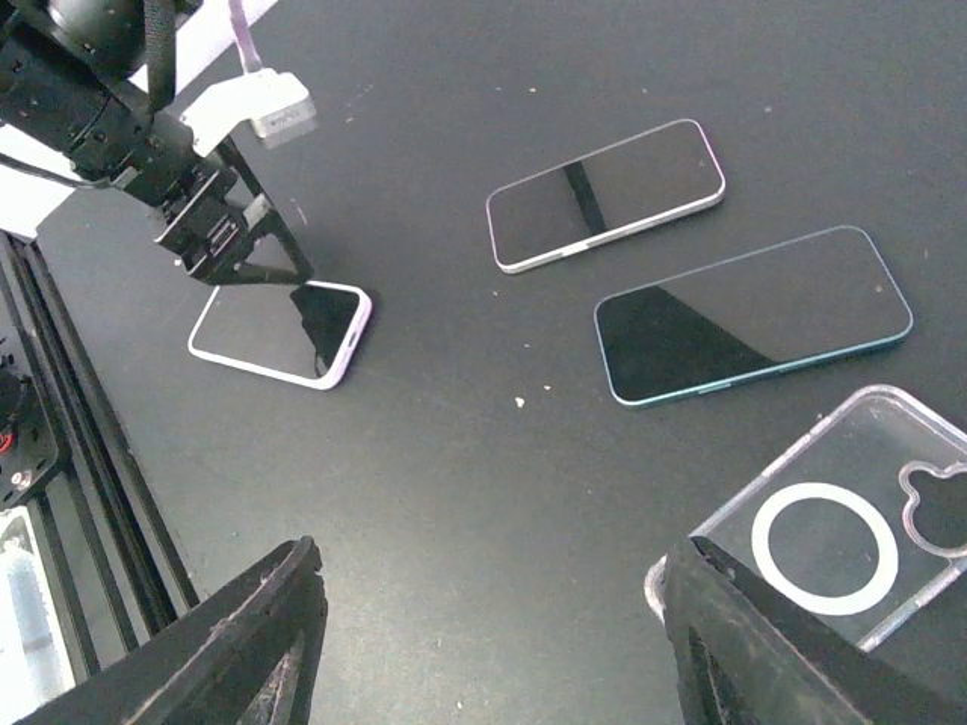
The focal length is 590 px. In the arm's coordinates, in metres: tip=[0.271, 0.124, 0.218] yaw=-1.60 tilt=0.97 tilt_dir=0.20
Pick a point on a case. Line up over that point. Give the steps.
Case: at (824, 521)
Spot straight below the gripper: (638, 638)
Offset right in the image ≈ 0.088 m
Offset up in the image ≈ 0.047 m
Image right, in the arm's axes = (cos(yaw), sin(yaw)) = (cos(-1.60), sin(-1.60)) = (-0.029, -1.000)
Image up, in the arm's axes = (-sin(yaw), cos(yaw)) = (1.000, -0.029)
Move = offset right × image right + offset up × image up = 0.088 × (-0.029, -1.000) + 0.047 × (1.000, -0.029) = (0.044, -0.089) m
Goal = tip + move = (0.271, 0.124) + (0.044, -0.089) = (0.315, 0.035) m
Distance to move = √(0.044² + (-0.089)²) = 0.099 m
Lined up before the move (within 0.02 m)? 0.099 ≥ 0.02, so no
